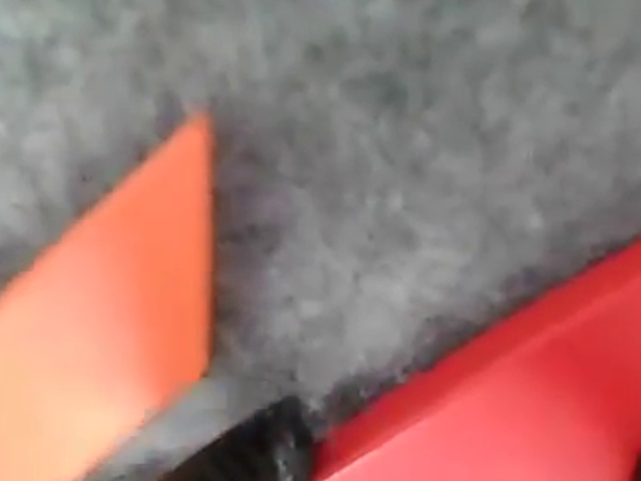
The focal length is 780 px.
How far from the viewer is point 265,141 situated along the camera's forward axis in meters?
0.10

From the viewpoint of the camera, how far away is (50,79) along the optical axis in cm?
9.5

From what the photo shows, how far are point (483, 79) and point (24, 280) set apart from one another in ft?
0.20

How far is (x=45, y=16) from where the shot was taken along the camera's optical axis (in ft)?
0.30

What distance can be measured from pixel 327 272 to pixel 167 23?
37mm

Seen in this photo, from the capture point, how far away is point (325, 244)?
0.336 feet

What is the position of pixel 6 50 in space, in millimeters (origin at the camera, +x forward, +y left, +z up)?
(93, 36, 22)

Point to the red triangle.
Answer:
(537, 418)

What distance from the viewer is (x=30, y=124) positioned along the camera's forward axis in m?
0.10

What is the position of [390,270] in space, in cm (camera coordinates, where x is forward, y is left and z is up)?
(10.4, -0.9, -0.4)

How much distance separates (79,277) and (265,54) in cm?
3.7

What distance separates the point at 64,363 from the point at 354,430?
42 millimetres

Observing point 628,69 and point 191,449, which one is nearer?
point 628,69

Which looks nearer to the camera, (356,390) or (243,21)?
(243,21)

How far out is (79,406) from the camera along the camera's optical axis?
0.11 meters

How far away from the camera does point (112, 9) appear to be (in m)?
0.09

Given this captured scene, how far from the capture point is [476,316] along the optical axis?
0.11m
